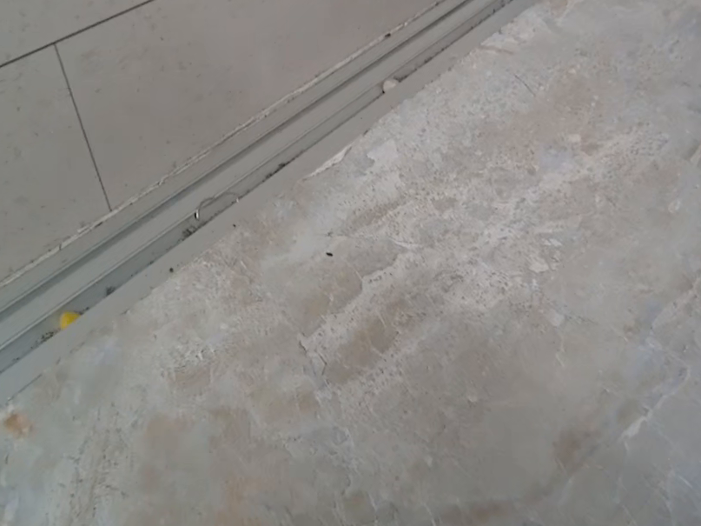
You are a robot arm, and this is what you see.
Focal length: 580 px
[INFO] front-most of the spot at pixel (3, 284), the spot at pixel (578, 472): spot at pixel (578, 472)
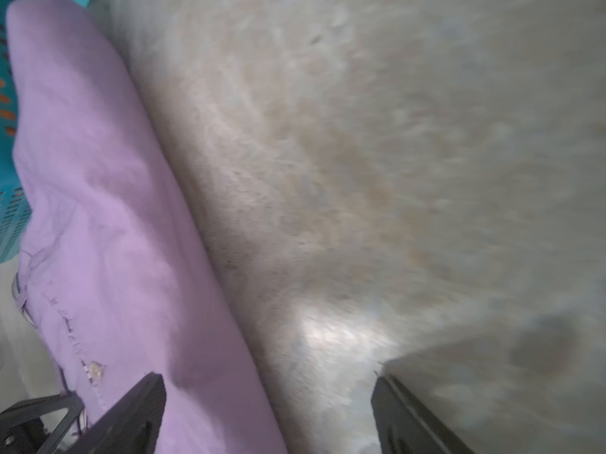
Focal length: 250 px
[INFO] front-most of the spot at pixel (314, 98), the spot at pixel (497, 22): spot at pixel (497, 22)
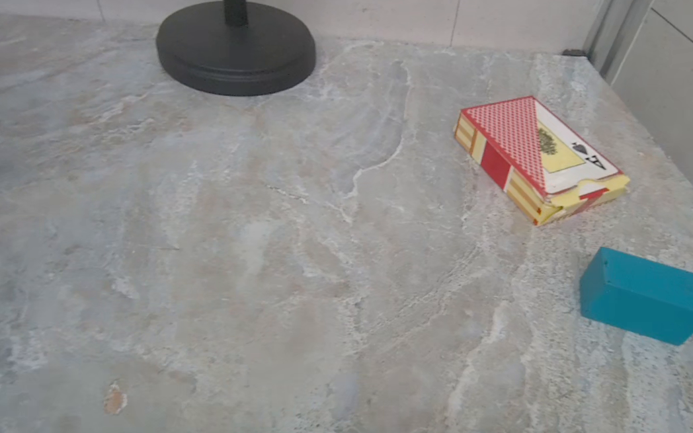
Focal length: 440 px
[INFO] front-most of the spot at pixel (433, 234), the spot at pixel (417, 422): spot at pixel (417, 422)
